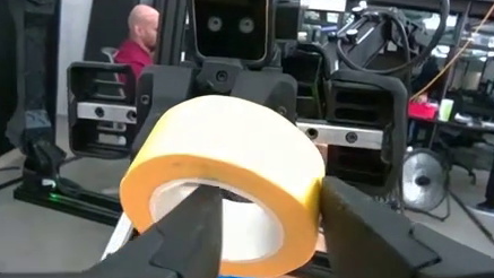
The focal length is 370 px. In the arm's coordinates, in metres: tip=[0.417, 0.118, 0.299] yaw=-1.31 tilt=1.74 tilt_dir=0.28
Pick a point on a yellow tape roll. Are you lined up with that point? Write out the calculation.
Yellow tape roll: pixel (222, 142)
Going straight down, the gripper lands at: (273, 239)
Error right in the image ≈ -0.019 m
Error up in the image ≈ -0.008 m (measured parallel to the ground, though from here the point appears above the landing spot)
Image right, in the arm's axes = (cos(yaw), sin(yaw)) = (cos(-1.31), sin(-1.31)) = (0.258, -0.966)
Image up, in the arm's axes = (-sin(yaw), cos(yaw)) = (0.966, 0.258)
Move = error right · image right + error up · image up = -0.019 · (0.258, -0.966) + (-0.008) · (0.966, 0.258) = (-0.013, 0.016) m
Target = tip + move = (0.417, 0.118) + (-0.013, 0.016) = (0.404, 0.134) m
Length of the move = √((-0.013)² + 0.016²) = 0.021 m
Lined up (within 0.02 m)? 0.021 ≥ 0.02, so no
